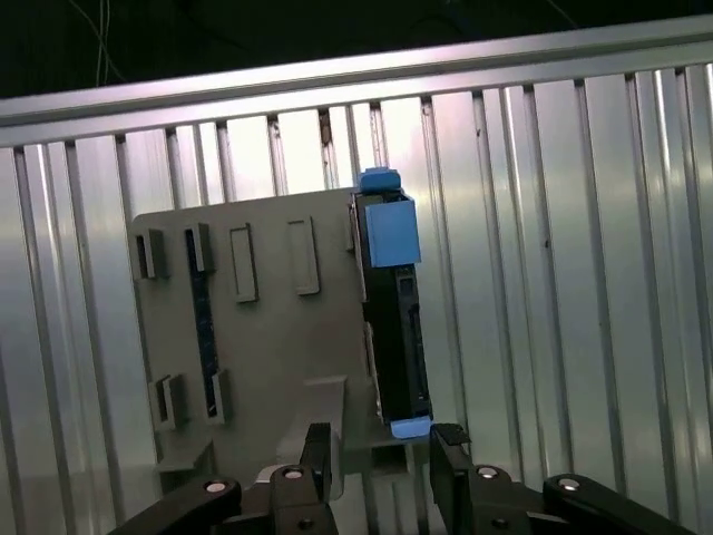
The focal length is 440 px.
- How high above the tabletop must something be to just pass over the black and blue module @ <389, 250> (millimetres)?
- Measured up from the tabletop, the highest point of the black and blue module @ <389, 250> is at 163 mm.
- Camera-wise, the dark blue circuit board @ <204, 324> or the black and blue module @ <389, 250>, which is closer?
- In the depth comparison of the dark blue circuit board @ <204, 324> and the black and blue module @ <389, 250>, the closer one is the black and blue module.
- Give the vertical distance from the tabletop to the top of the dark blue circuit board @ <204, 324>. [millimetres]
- The top of the dark blue circuit board @ <204, 324> is 28 mm above the tabletop.
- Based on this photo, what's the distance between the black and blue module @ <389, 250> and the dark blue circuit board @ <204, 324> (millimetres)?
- A straight line from the black and blue module @ <389, 250> to the dark blue circuit board @ <204, 324> would be 192 mm long.
